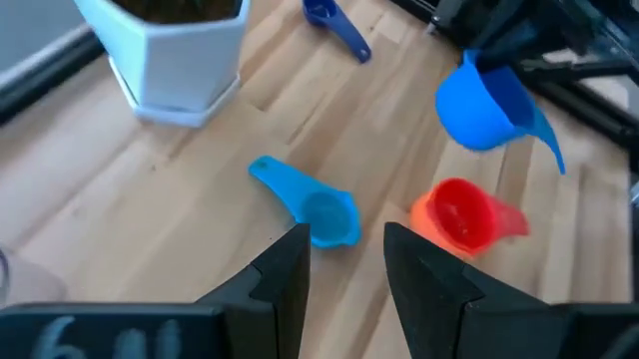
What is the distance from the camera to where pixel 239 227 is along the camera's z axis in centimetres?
32.8

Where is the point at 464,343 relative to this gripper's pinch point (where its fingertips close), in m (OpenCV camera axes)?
(0.016, 0.010, -0.051)

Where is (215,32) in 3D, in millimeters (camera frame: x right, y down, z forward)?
(-82, -116, 248)

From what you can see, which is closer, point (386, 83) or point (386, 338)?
point (386, 338)

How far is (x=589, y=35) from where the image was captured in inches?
8.04

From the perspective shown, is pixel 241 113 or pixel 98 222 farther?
pixel 241 113

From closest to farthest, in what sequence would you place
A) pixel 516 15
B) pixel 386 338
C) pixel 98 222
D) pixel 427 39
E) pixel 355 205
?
pixel 516 15, pixel 98 222, pixel 386 338, pixel 355 205, pixel 427 39

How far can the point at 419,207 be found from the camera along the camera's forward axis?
35.7cm

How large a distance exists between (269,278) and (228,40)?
9.72 inches

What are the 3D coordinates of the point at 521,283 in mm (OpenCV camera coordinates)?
(247, 125, 395)

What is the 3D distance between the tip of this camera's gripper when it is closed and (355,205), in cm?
26.7

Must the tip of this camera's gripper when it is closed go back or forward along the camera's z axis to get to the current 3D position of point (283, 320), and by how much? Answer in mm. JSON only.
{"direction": "back", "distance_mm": 46}

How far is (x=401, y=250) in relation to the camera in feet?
0.28

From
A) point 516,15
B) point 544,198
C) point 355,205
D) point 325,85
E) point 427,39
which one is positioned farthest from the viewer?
point 427,39

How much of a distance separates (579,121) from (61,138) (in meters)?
0.76

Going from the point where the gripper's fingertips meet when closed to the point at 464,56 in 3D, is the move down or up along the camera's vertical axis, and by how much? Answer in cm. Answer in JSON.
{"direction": "up", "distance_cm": 11.6}

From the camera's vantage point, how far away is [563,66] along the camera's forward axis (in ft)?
1.71

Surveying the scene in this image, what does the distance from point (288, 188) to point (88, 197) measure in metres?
0.19

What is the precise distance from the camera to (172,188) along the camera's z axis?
324 millimetres

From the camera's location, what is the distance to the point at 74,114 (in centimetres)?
32.5

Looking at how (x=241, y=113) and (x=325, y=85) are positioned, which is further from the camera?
(x=325, y=85)

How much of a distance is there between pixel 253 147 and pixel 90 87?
18.2 centimetres

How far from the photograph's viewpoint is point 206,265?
12.00 inches

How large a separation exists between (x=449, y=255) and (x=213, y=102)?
12.74 inches

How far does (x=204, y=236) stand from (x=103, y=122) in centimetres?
16.1

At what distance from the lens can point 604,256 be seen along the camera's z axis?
0.45 meters

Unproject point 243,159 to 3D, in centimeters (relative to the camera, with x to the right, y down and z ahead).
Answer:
(-8.7, -2.6, 35.9)
